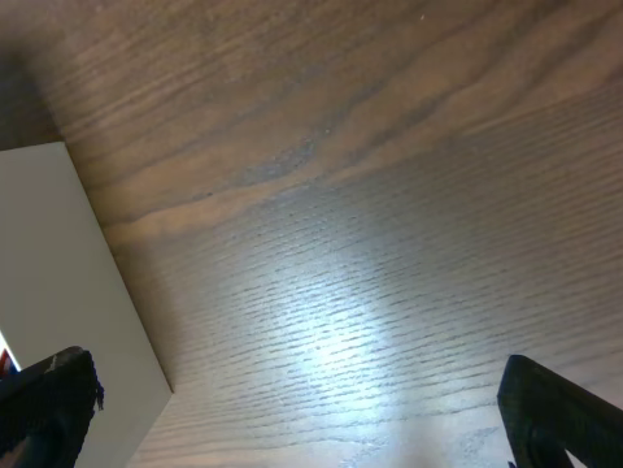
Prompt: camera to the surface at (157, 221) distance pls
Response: 0.258 metres.

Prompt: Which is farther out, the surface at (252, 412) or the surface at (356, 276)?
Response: The surface at (252, 412).

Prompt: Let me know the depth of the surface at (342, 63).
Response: 0.215 metres.

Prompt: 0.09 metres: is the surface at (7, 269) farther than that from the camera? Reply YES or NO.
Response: YES.

